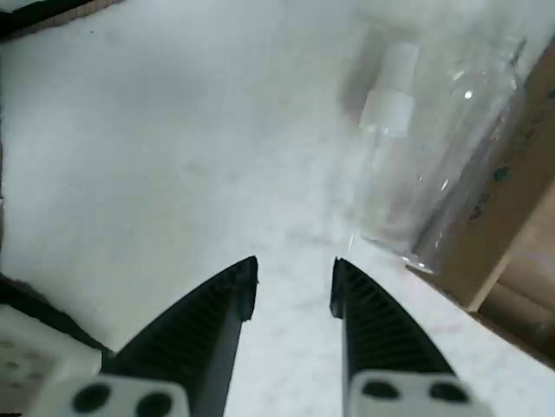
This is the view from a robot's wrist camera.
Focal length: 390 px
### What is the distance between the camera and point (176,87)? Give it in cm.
17.8 cm from the camera.

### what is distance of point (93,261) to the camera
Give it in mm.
About 189 mm from the camera.

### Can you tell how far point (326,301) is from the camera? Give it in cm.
Estimated at 22.2 cm.

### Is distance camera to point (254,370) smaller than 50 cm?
Yes

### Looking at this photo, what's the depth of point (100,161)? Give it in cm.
It's about 17.9 cm away.

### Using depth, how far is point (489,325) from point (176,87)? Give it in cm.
It's about 21.4 cm.

